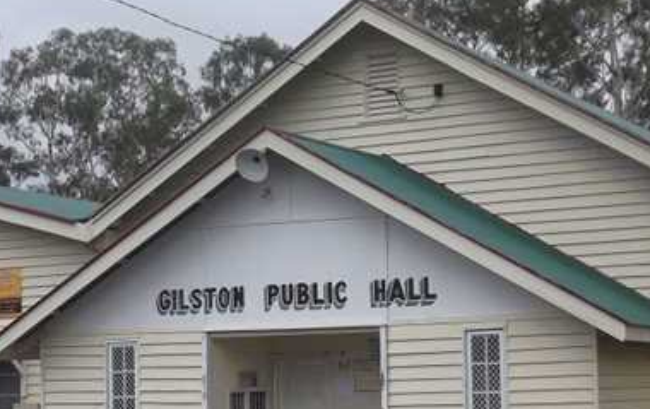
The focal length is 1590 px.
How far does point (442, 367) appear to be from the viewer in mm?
16356

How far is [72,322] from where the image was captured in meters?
18.5

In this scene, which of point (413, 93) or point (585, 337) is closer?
point (585, 337)

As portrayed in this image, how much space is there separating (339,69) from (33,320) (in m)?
4.95

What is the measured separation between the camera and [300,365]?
1905 cm

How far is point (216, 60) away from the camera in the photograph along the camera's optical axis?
175ft

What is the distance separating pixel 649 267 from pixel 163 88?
37.9 m

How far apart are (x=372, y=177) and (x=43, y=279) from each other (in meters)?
6.89

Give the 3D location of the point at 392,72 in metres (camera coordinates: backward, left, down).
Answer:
(-19.54, -0.82, -1.61)

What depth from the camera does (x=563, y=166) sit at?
18159mm

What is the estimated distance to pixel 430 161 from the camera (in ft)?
62.7

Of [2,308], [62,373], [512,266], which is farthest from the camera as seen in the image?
[2,308]

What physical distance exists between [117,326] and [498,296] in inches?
183

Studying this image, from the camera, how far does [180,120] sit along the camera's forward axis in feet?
175

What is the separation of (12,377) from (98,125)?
3328 cm

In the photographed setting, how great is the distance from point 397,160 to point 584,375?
4.62m

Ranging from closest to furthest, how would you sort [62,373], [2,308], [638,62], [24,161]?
[62,373]
[2,308]
[638,62]
[24,161]

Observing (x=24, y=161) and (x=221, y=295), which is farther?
(x=24, y=161)

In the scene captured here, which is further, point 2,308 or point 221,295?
point 2,308

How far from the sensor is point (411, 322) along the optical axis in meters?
16.5

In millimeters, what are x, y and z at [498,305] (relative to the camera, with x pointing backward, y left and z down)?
(-16141, -1763, 1025)

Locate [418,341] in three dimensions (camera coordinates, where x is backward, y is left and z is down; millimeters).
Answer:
(-16491, -968, 1421)

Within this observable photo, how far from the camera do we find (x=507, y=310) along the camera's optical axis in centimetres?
1608
